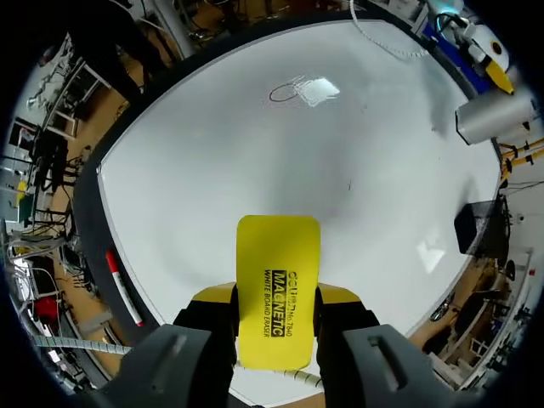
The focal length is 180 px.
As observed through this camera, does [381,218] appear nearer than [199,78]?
Yes

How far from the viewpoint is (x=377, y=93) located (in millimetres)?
207

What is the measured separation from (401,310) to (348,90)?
335 millimetres

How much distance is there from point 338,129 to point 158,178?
25.5cm

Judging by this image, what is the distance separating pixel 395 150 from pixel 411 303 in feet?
0.741

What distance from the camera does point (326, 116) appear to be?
20.7 centimetres

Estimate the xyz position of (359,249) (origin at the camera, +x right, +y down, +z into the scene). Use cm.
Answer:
(9.9, 4.9, 19.3)

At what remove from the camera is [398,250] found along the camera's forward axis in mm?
189

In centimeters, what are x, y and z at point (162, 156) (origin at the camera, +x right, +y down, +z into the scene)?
(-16.5, -7.5, 21.6)

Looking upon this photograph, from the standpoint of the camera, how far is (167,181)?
8.36 inches

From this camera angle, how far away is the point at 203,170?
210mm

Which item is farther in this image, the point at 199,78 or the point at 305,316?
the point at 199,78

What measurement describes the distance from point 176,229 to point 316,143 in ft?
0.683

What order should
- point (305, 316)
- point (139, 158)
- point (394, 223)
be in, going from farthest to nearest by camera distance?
point (139, 158) → point (394, 223) → point (305, 316)

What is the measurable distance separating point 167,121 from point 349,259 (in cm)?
32.7

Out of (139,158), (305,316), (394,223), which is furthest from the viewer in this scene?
(139,158)

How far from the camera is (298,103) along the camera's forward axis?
0.211 metres

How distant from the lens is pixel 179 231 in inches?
8.10

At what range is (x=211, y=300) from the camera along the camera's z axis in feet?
0.250

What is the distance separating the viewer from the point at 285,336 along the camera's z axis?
0.270 ft

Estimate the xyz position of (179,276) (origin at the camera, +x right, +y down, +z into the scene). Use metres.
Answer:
(-0.128, 0.091, 0.201)

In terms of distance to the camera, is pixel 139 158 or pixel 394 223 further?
pixel 139 158

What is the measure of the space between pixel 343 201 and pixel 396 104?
0.195 meters
